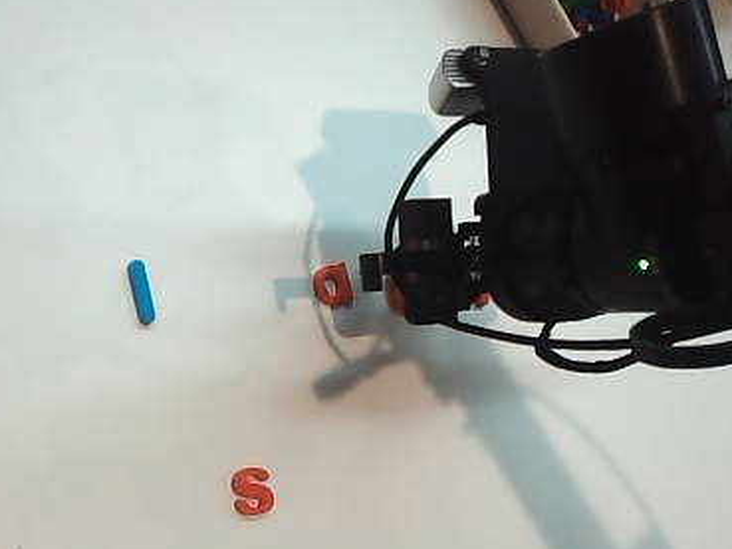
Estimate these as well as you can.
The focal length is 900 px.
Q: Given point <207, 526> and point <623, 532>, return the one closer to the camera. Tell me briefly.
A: Closer: point <207, 526>
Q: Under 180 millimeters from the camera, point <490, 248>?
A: no
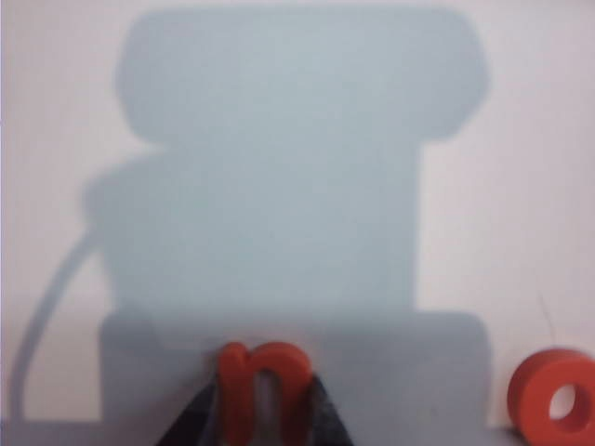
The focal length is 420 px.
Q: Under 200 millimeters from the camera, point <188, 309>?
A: yes
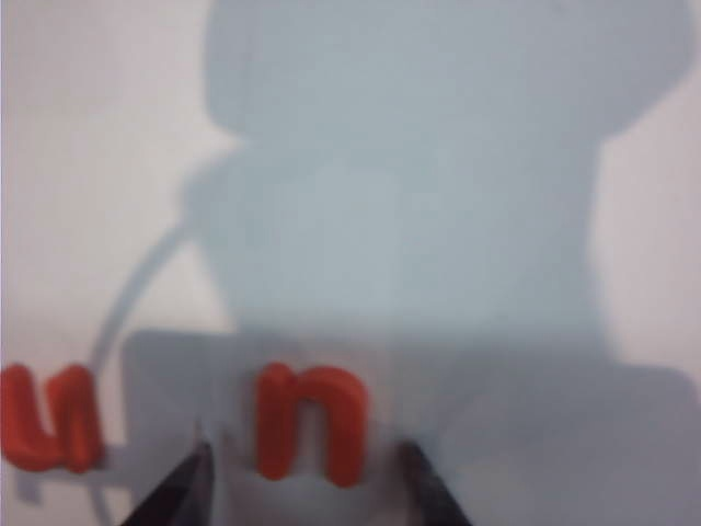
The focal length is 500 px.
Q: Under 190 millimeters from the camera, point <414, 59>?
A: yes
